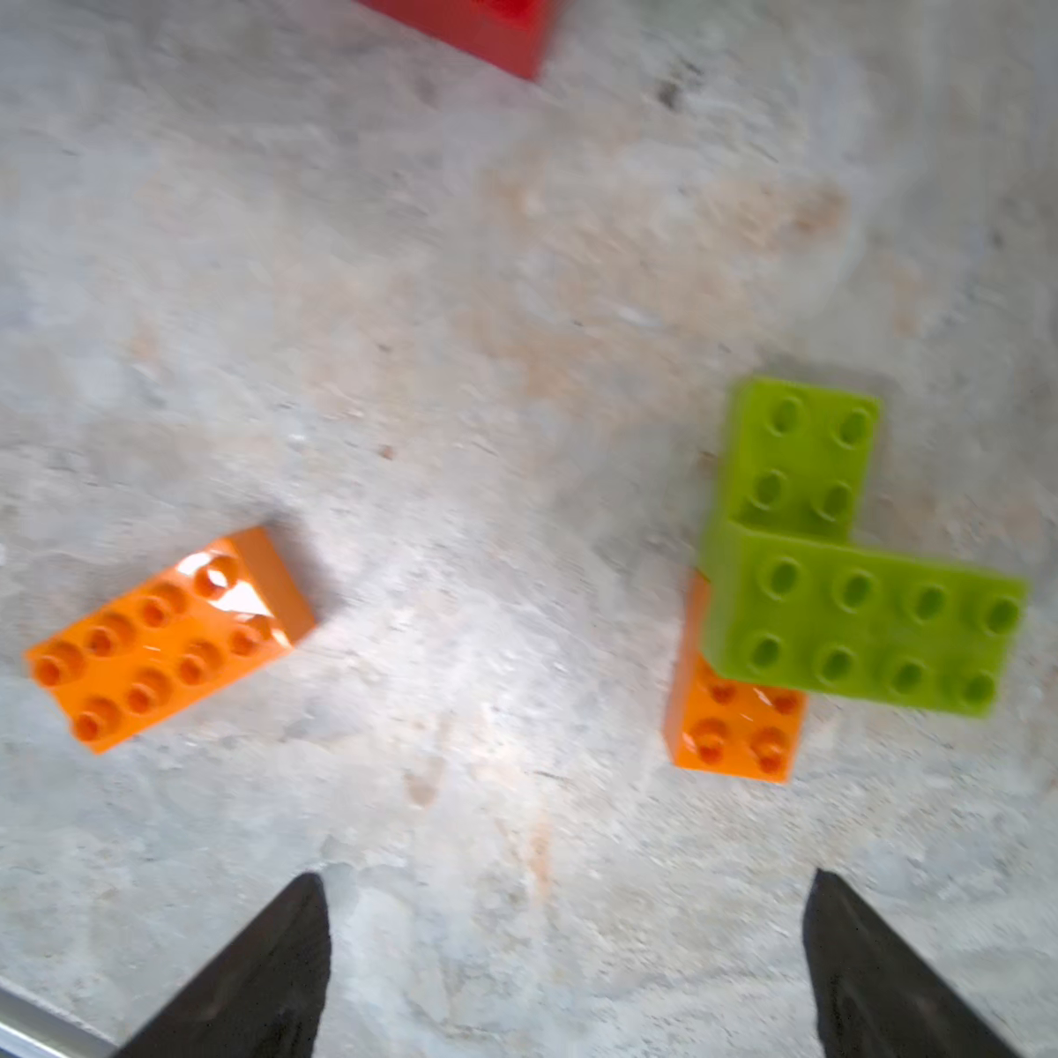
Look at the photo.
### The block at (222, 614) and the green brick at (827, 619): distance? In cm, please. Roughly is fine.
roughly 15 cm

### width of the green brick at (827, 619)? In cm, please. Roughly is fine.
roughly 3 cm

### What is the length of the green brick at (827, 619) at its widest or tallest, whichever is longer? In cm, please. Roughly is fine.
roughly 7 cm

